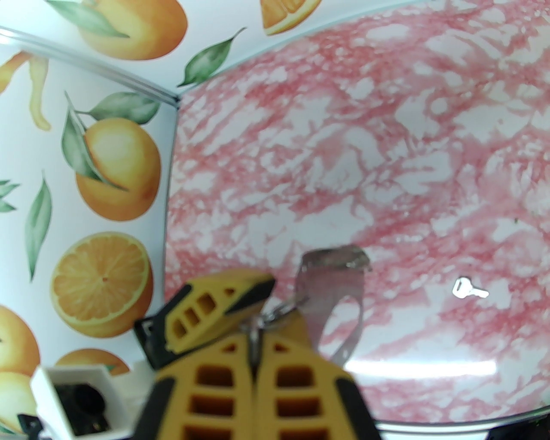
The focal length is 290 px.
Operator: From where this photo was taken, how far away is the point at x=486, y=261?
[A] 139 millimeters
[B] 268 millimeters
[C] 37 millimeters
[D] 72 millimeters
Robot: [B] 268 millimeters
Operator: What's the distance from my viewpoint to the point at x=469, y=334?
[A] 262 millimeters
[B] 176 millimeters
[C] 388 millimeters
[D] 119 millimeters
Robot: [A] 262 millimeters
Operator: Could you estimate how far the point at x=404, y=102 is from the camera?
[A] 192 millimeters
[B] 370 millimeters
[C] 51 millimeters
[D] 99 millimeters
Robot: [B] 370 millimeters
